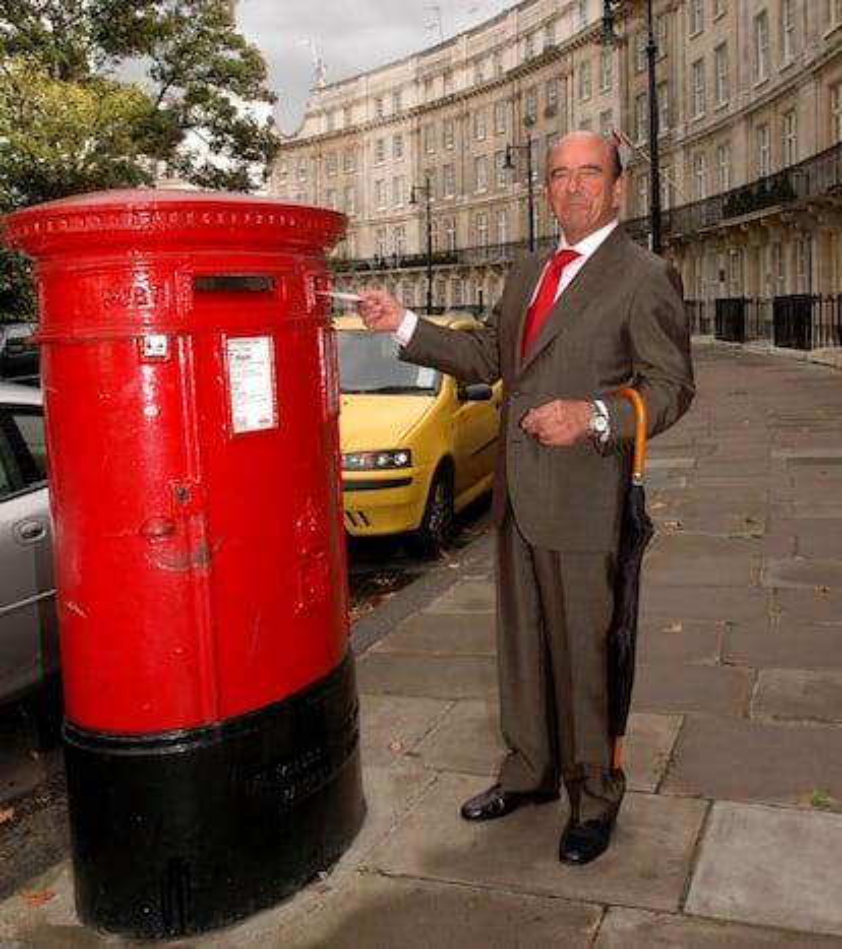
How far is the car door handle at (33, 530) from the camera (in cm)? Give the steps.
Edges: (15, 531), (48, 531)
True size ≈ 13.2 cm
Size in the image = 48 - 15 = 33 px
Focal length ≈ 1140 px
Distance from the camera = focal length × true size / size in the image = 1140 × 13.2 / 33 = 456.0 cm
